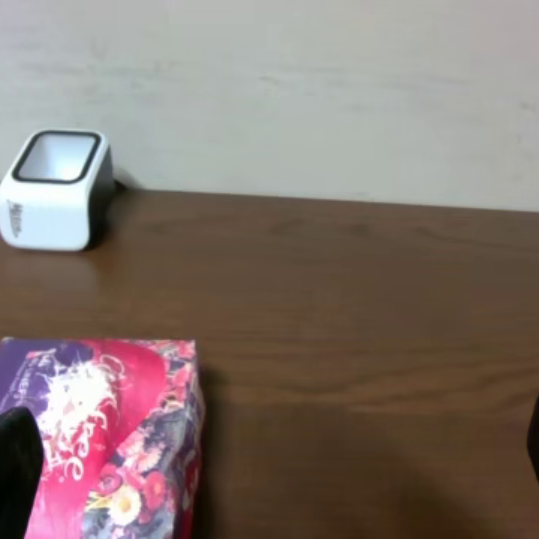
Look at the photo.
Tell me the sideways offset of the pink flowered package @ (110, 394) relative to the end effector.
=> Measured left/right from the fingertips, the pink flowered package @ (110, 394) sits 8.1 cm to the left.
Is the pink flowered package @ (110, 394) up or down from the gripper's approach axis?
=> In the gripper frame, pointing straight at the pink flowered package @ (110, 394) requires the gripper to move down.
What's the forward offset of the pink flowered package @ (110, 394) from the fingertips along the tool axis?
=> The remaining forward travel before the fingers are even with the pink flowered package @ (110, 394) is 11.8 cm.
